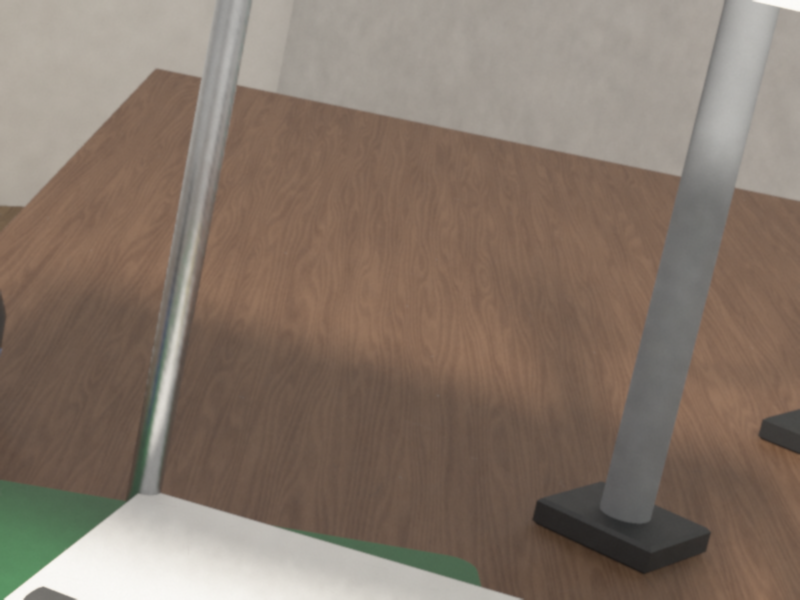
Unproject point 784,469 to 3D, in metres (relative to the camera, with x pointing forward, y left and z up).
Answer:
(1.204, -0.233, -0.103)

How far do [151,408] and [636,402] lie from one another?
9.71 inches

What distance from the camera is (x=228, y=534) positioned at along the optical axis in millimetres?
907

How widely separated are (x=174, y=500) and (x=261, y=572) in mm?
79

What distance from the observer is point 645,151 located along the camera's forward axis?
3768 mm

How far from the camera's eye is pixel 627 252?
1.717 metres

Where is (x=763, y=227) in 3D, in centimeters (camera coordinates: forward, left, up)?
(196.2, -35.8, 7.1)

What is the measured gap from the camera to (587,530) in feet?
3.292

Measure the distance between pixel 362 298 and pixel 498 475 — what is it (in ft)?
1.071

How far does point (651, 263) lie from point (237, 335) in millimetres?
555

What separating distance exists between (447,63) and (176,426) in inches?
127.11

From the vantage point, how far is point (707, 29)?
364.5 centimetres

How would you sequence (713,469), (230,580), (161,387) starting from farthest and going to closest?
(713,469) → (161,387) → (230,580)

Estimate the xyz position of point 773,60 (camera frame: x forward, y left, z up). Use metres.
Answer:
(3.521, -0.661, 0.424)

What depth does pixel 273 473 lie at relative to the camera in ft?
3.338

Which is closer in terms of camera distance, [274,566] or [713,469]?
[274,566]

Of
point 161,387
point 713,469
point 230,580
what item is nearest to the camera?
point 230,580

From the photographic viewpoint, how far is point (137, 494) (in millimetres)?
931

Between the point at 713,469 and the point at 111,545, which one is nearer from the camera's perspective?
the point at 111,545

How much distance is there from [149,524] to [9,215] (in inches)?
137.94

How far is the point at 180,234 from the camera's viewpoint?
90.1 cm

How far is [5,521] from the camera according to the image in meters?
0.888
